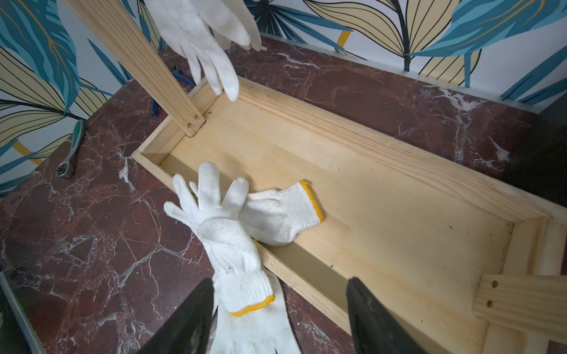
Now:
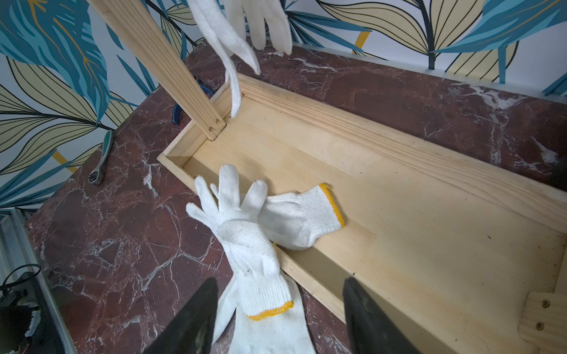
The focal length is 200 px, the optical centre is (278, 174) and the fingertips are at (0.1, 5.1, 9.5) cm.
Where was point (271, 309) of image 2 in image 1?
[253, 304]
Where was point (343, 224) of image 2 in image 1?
[322, 219]
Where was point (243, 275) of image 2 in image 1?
[224, 273]
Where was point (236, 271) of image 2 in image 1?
[218, 269]
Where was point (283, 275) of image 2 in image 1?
[264, 271]
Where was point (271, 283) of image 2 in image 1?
[253, 278]
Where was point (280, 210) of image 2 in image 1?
[261, 207]
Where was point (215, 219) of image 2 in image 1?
[195, 218]
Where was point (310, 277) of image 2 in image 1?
[290, 271]
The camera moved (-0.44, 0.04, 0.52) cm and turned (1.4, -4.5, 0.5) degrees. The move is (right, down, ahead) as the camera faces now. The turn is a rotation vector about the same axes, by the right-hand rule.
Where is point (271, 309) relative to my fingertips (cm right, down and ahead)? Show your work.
Same point in image 1: (253, 304)
Lens distortion: small
Without the rotation = (253, 304) rotated by (-1.4, 4.5, -0.5) degrees = (270, 310)
Disparity in x = 270 - 271 = -1 px, too small to triangulate
Depth by eye: about 25.7 cm
Right of the camera: about -0.9 cm
Down from the camera: about 16.2 cm
Offset = (right, down, depth) - fingertips = (-0.9, 16.2, 25.7) - (0.1, 5.1, 9.5) = (-1.0, 11.1, 16.2) cm
Between the fingers? no
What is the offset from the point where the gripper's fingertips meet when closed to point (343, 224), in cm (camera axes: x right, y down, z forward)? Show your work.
Same point in image 1: (322, 219)
Lens distortion: small
Without the rotation = (322, 219) rotated by (-1.4, 4.5, -0.5) degrees = (340, 225)
Disparity in x = 340 - 343 = -3 px, too small to triangulate
Depth by eye: about 28.6 cm
Right of the camera: about 9.3 cm
Down from the camera: about 6.7 cm
Offset = (right, down, depth) - fingertips = (9.3, 6.7, 28.6) - (0.1, 5.1, 9.5) = (9.2, 1.6, 19.1) cm
Between the fingers? no
